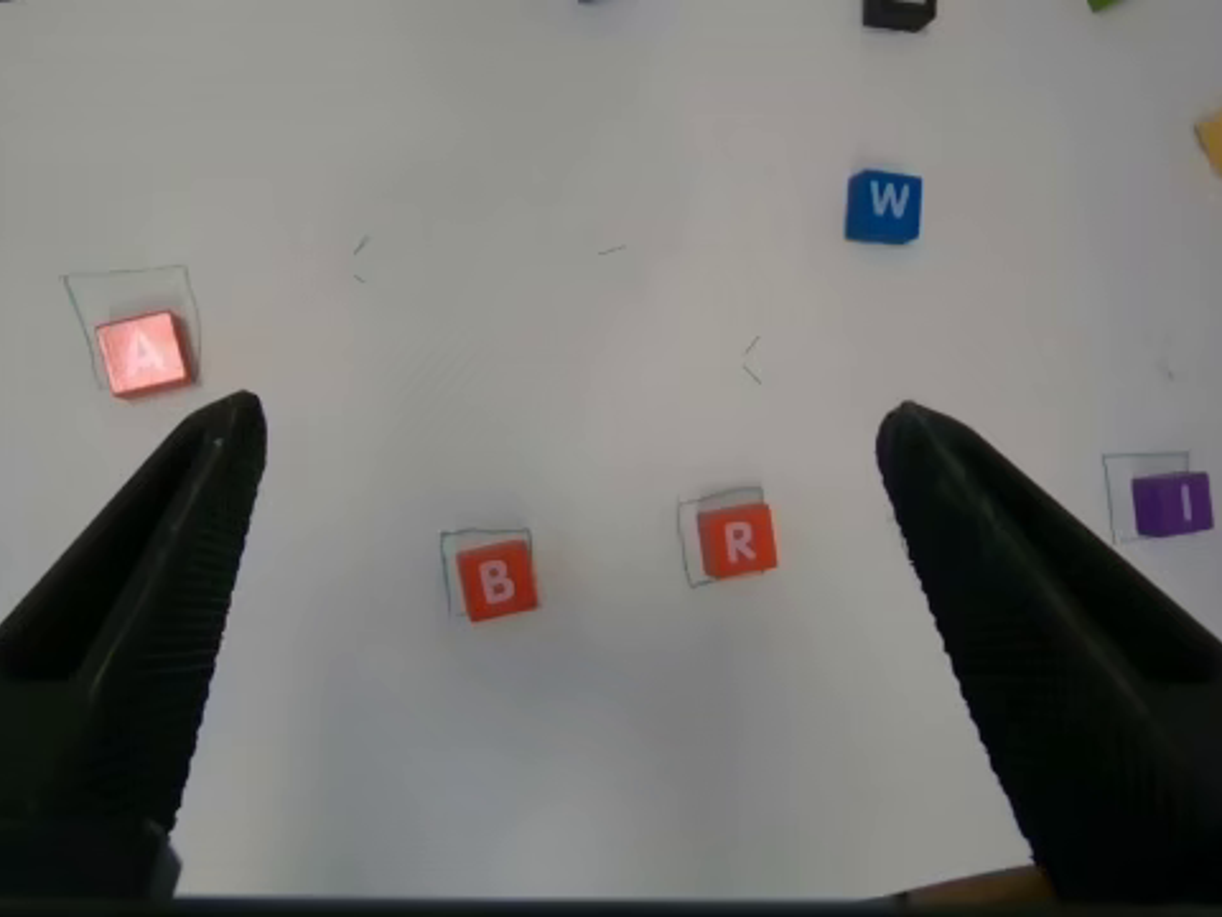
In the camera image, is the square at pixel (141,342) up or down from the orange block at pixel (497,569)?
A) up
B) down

A

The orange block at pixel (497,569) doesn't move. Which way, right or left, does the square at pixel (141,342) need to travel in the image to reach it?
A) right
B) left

A

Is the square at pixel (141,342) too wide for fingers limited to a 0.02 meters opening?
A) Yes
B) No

A

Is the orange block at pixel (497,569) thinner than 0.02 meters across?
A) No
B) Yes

A

